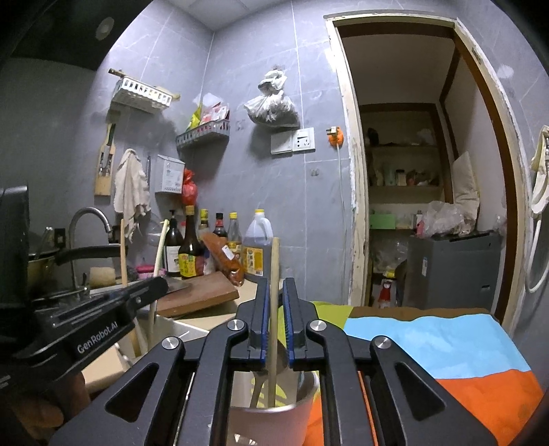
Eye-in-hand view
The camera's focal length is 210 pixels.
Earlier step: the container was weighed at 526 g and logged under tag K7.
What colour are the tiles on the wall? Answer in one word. Grey
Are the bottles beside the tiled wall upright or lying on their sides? Standing upright
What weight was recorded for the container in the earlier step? 526 g
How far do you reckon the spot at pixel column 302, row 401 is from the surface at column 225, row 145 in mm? My estimate is 948 mm.
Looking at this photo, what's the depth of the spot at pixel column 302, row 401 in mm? 77 mm.
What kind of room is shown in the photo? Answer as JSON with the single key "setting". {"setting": "kitchen"}
